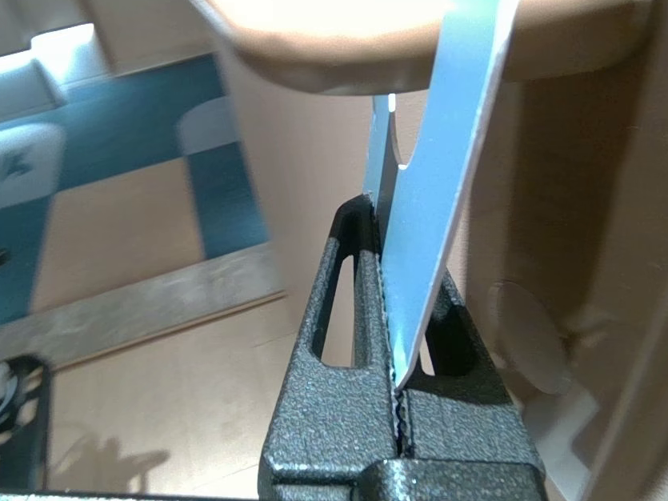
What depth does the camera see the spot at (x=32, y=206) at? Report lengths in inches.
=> 81.6
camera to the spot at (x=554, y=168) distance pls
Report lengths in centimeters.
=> 11.4
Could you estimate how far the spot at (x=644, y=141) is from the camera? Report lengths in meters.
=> 0.089
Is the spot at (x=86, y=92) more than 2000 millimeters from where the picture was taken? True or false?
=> true
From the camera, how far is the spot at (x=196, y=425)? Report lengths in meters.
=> 1.204
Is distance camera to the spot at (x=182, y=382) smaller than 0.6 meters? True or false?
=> false
